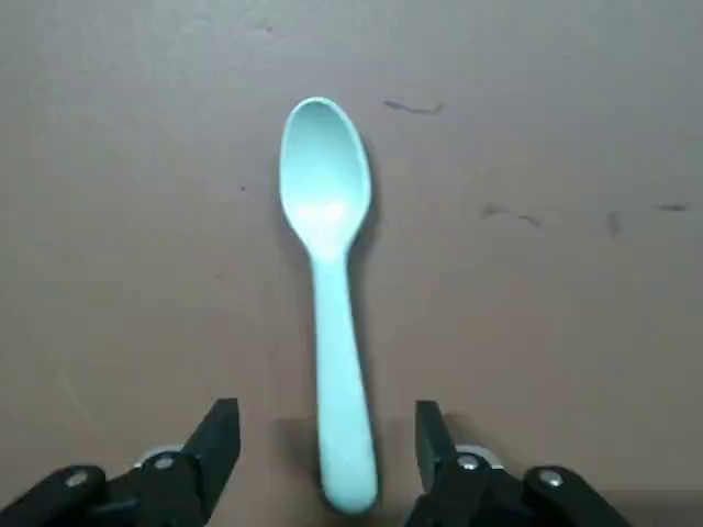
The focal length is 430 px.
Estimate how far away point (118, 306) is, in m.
0.18
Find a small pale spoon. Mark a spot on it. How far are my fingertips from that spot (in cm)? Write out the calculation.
Where the fingertips would meet: at (329, 414), depth ≈ 15.6 cm
Small pale spoon: at (325, 251), depth ≈ 15.5 cm
Forward = object depth − fingertip depth = 15.5 − 15.6 = -0.1 cm
Right of the fingertips ≈ -0.1 cm
Down from the fingertips ≈ -5.9 cm
Distance = √(forward² + right² + down²) = √((-0.1)² + (-0.1)² + (-5.9)²) = 5.9 cm
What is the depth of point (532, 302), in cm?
15.4
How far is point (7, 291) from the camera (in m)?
0.19
